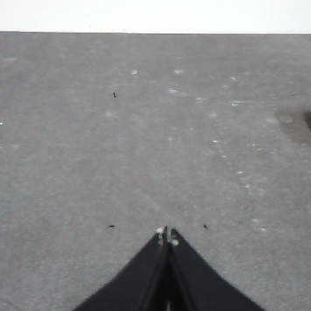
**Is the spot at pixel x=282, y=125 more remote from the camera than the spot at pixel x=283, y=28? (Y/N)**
N

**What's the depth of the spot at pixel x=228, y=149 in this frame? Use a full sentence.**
In this image, the depth of the spot at pixel x=228, y=149 is roughly 40.7 centimeters.

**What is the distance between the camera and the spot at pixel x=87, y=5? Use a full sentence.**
The spot at pixel x=87, y=5 sits 71.6 centimeters from the camera.

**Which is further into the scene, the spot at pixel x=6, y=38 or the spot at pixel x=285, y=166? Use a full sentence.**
Looking at the spot at pixel x=6, y=38 and the spot at pixel x=285, y=166, the one further back is the spot at pixel x=6, y=38.

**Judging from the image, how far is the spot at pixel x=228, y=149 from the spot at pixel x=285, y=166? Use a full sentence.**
Measured point to point, the spot at pixel x=228, y=149 and the spot at pixel x=285, y=166 are 6.0 centimeters apart.

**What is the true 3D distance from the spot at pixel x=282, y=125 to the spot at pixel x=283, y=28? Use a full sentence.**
A straight line from the spot at pixel x=282, y=125 to the spot at pixel x=283, y=28 would be 37.9 centimeters long.

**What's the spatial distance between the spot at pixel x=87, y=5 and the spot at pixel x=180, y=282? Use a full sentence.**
The Euclidean distance from the spot at pixel x=87, y=5 to the spot at pixel x=180, y=282 measures 69.9 centimeters.

